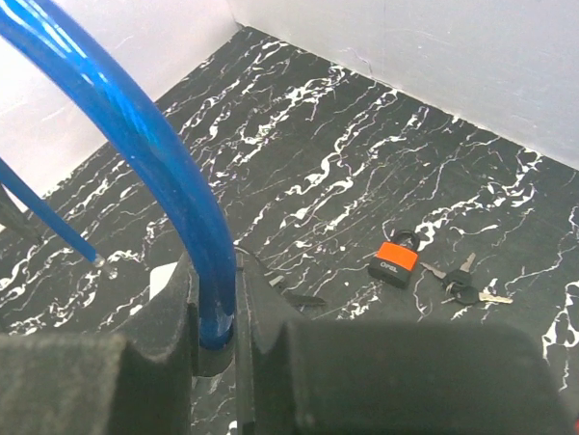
- Estimate the true distance between the lock at (392, 265) and the key at (468, 295). (Unit: inches)
- roughly 3.3 inches
